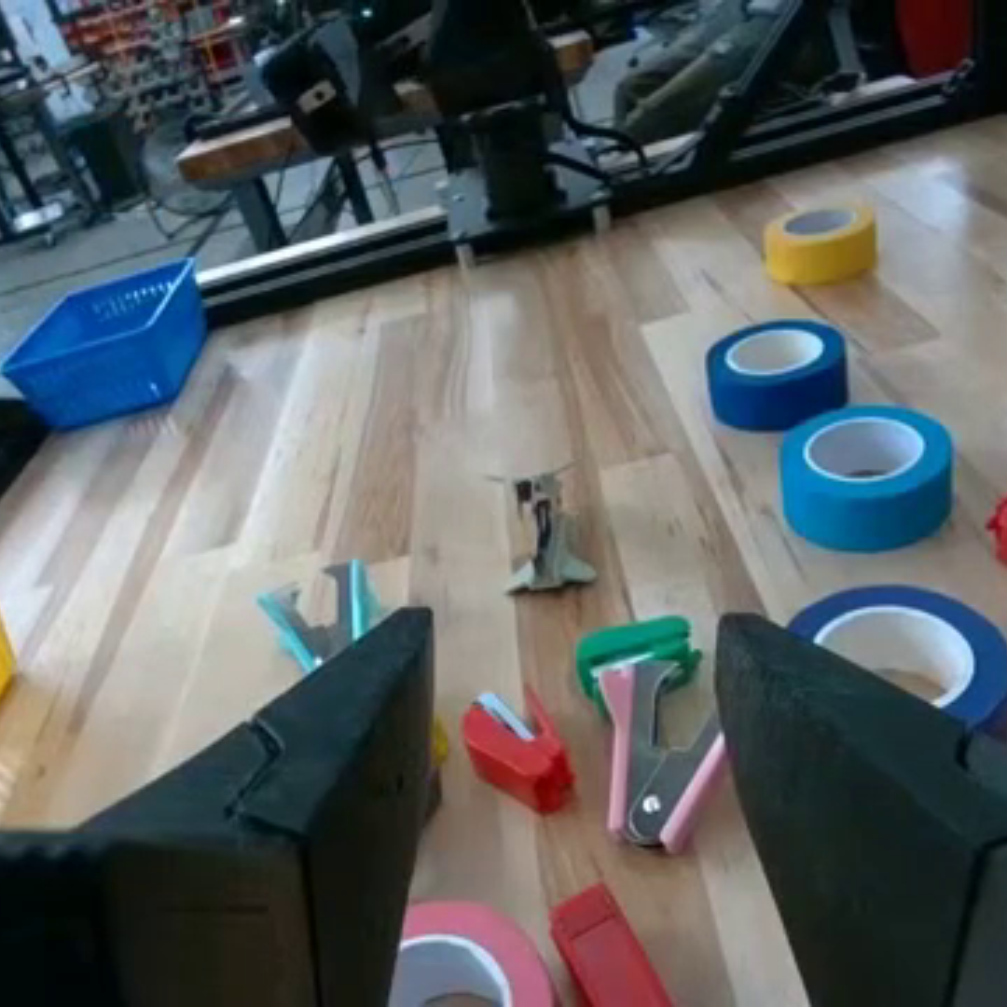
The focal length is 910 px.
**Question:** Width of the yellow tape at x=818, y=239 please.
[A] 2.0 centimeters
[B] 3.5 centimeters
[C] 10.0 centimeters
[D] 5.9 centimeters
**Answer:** D

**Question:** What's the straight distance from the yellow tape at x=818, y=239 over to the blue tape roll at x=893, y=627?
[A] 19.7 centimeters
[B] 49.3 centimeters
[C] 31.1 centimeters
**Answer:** C

